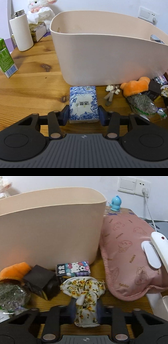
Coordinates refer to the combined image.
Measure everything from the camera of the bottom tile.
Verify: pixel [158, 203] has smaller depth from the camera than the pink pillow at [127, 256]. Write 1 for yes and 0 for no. 0
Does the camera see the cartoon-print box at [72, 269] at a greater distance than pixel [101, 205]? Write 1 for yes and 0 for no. 1
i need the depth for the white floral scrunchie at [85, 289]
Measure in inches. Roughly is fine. 6 inches
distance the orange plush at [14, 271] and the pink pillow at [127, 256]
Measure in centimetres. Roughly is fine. 16 centimetres
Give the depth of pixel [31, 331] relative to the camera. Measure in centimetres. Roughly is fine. 6 centimetres
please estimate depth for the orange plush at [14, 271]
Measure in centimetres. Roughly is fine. 16 centimetres
